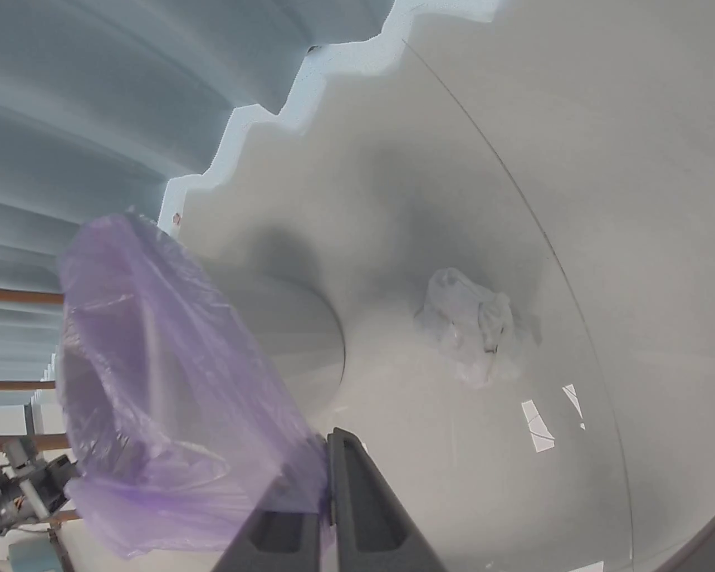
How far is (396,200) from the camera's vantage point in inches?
12.17

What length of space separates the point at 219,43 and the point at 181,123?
16.6 cm

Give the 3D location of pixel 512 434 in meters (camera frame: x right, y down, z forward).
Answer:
(0.145, 0.135, 0.232)

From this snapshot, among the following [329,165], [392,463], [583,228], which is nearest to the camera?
[583,228]

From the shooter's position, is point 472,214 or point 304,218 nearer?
point 472,214

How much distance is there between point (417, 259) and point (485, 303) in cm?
9.8

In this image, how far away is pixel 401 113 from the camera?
1.036 ft

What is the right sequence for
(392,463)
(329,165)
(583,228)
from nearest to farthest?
(583,228)
(392,463)
(329,165)

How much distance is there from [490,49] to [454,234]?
0.238 meters

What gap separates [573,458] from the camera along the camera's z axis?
20.3cm

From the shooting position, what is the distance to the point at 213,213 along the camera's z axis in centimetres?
46.2

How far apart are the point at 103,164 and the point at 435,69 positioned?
1.925 ft

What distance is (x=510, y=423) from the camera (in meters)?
0.235

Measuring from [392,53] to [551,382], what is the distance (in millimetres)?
431

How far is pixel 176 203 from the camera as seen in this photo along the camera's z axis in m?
0.532

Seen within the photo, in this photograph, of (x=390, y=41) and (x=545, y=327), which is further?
(x=390, y=41)

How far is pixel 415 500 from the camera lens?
0.849 feet

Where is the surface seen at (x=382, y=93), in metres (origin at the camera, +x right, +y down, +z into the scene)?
(0.035, -0.246, 0.331)

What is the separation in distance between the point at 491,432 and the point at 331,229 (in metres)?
0.278

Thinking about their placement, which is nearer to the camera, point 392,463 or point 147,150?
point 392,463

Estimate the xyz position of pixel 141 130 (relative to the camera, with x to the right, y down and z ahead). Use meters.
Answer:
(-0.338, -0.252, 0.350)

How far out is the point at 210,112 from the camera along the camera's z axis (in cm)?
42.5

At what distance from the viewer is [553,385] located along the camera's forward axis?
223mm
